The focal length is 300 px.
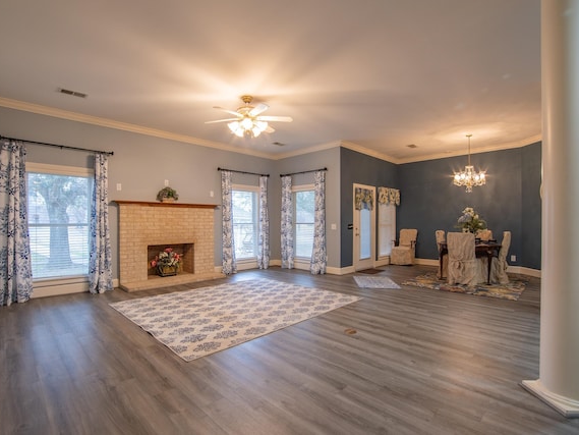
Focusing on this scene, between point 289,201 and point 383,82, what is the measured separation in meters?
4.22

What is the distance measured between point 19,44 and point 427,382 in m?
4.93

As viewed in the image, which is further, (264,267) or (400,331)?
(264,267)

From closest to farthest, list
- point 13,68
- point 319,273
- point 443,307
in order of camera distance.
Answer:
point 13,68
point 443,307
point 319,273

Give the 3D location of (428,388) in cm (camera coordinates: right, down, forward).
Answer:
(103, 127, 230)

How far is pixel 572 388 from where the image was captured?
6.86 ft

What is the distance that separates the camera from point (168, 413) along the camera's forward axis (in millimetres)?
1948

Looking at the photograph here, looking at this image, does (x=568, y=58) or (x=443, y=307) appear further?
(x=443, y=307)

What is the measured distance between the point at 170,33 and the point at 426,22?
2.39m

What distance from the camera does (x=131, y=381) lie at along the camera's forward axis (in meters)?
2.32

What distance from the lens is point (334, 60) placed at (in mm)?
3439

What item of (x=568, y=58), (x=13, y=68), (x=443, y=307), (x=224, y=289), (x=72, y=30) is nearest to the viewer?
(x=568, y=58)

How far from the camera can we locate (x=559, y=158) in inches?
85.0

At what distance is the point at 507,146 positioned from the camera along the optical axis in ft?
24.3

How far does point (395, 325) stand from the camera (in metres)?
3.66

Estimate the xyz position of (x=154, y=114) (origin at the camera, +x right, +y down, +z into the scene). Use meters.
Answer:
(-2.31, -1.75, 5.11)

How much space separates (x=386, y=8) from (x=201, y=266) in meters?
5.52

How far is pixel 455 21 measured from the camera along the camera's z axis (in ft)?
9.19

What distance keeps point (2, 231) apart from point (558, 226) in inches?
252

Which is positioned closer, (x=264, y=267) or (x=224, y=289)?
(x=224, y=289)

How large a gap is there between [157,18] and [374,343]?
3.70 m

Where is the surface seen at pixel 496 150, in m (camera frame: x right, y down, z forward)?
(5.00, -1.63, 7.61)

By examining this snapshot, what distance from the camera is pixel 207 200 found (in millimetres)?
6856
